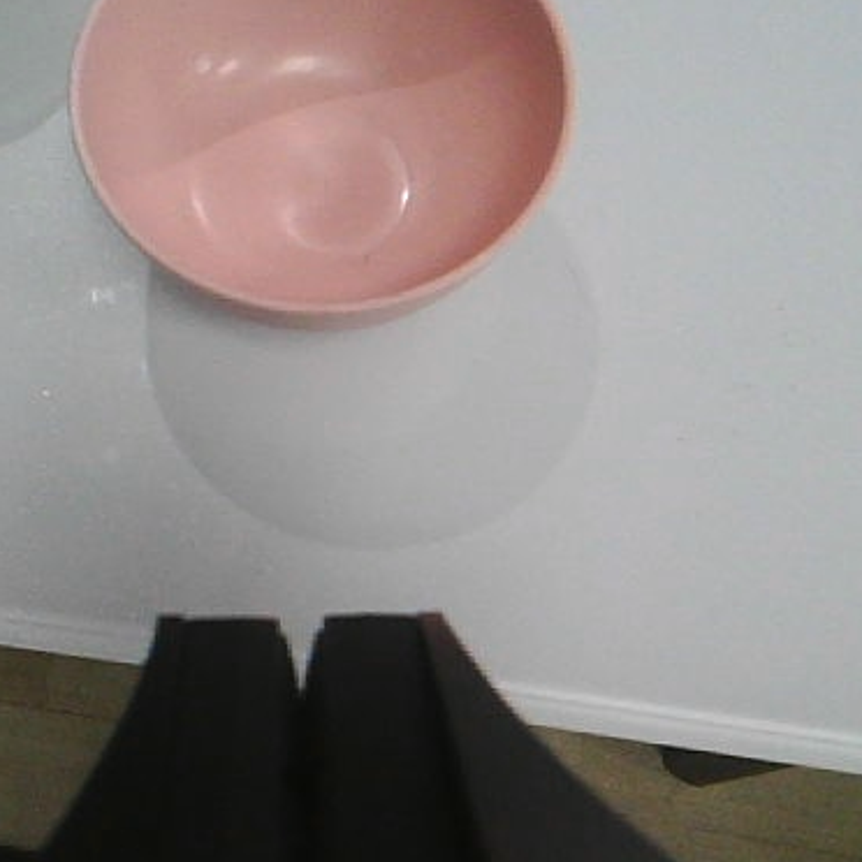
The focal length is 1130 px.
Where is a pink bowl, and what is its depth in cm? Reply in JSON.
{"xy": [320, 75], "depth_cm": 36.3}
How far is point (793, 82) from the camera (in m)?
0.375
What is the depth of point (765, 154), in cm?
36.5
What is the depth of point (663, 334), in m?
0.344
